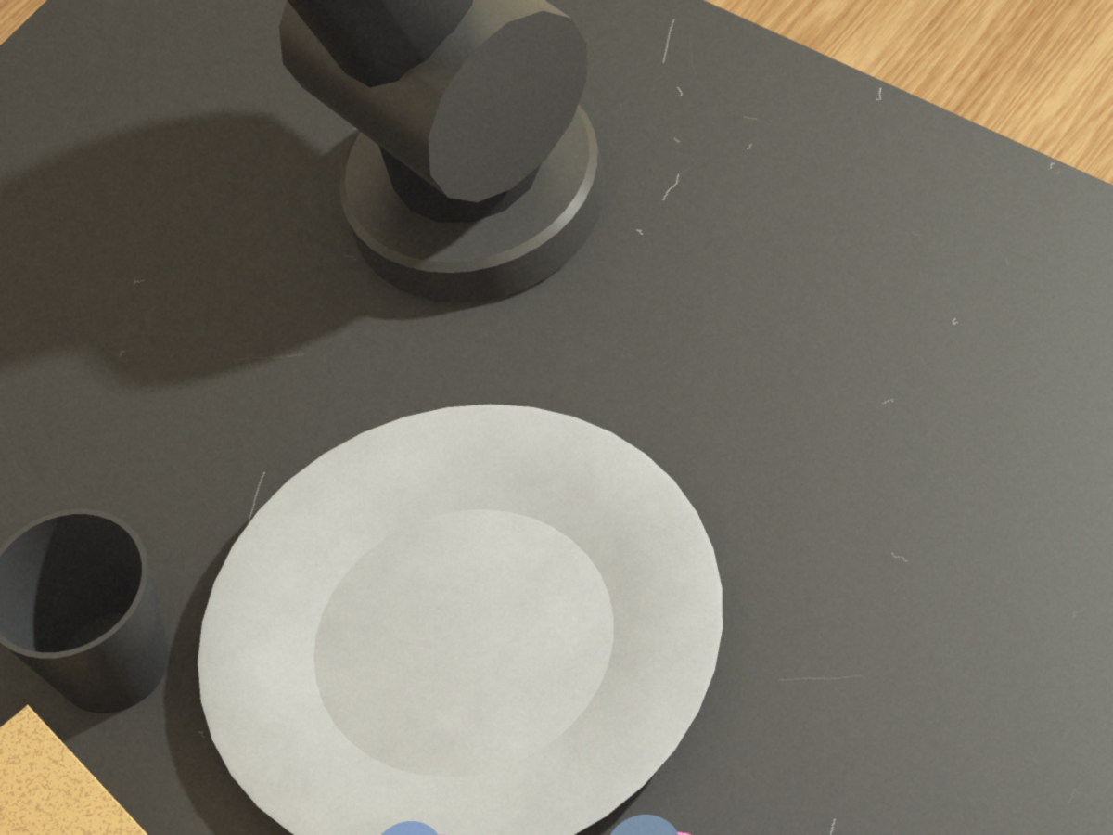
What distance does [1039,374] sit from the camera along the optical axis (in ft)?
4.537

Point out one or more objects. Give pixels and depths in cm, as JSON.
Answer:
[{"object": "plate", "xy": [461, 629], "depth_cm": 135.1}]

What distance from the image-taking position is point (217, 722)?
4.358ft

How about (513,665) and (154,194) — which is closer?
(513,665)

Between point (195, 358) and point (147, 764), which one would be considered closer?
point (147, 764)

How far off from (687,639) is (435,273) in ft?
0.860

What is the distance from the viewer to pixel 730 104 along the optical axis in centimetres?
151.9

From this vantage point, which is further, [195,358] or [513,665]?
[195,358]

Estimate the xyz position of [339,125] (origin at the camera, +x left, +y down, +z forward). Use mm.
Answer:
(125, -168, 1559)

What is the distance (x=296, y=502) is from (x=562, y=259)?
0.201 m

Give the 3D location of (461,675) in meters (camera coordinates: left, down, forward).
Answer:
(0.047, 0.127, 1.336)

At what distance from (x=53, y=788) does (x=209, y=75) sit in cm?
50.0

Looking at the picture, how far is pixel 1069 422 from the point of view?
4.474ft

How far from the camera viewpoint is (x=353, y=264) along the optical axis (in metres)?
1.499

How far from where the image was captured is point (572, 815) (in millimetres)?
1269

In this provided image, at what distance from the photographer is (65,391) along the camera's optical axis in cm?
148.4

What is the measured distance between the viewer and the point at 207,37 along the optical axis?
1.617 meters

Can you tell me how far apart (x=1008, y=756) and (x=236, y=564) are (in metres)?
0.400
